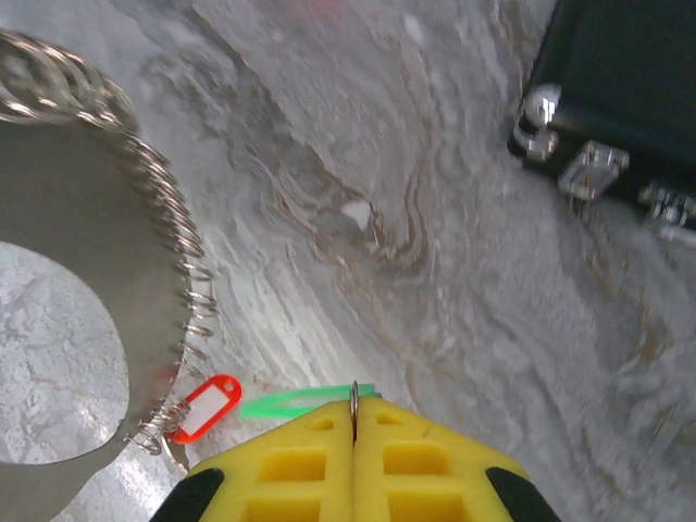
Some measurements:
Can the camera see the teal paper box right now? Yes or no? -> No.
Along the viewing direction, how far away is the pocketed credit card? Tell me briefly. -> I can't tell, because I don't see any pocketed credit card.
